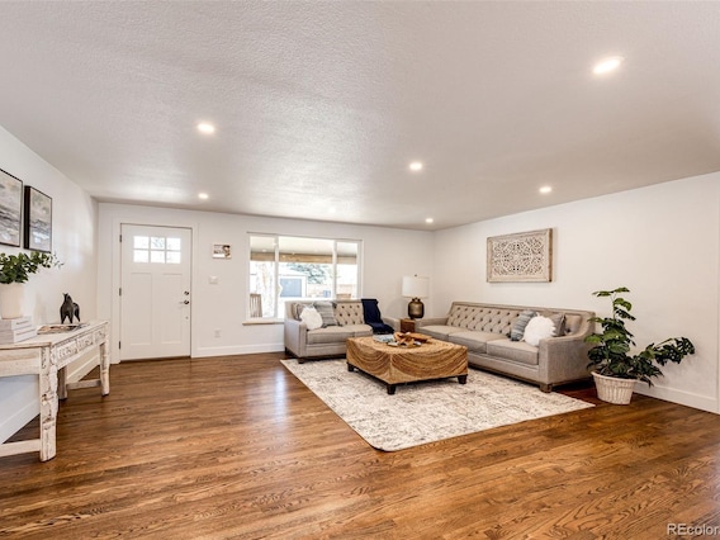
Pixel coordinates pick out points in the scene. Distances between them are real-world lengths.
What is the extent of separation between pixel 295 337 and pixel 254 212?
2067 mm

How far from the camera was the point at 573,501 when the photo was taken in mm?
2017

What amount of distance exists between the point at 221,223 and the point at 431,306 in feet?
14.4

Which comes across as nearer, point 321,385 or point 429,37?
point 429,37

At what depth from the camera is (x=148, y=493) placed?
1.92 metres

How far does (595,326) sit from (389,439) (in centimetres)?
322

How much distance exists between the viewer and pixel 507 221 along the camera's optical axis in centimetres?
566

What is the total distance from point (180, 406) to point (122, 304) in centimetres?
251

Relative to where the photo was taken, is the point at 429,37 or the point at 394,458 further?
the point at 394,458

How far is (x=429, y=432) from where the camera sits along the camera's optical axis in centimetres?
281

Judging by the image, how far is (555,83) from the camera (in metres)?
1.88

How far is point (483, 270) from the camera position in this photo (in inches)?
239

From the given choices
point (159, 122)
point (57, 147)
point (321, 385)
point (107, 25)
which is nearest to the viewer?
point (107, 25)

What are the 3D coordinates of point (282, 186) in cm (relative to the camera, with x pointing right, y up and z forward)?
(-89, 94, 387)

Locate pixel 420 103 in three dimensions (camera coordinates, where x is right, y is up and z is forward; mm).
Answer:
(355, 996, 2085)

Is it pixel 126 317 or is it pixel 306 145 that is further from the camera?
pixel 126 317

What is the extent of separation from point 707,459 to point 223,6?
3967 mm

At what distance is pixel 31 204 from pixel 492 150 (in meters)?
3.82

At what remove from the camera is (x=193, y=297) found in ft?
17.2

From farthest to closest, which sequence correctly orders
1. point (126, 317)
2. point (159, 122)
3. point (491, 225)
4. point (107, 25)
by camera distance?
point (491, 225)
point (126, 317)
point (159, 122)
point (107, 25)

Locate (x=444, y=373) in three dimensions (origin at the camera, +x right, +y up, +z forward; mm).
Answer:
(957, -1188, 4013)

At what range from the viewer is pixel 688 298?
3.65m

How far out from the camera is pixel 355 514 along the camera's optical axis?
1825 millimetres
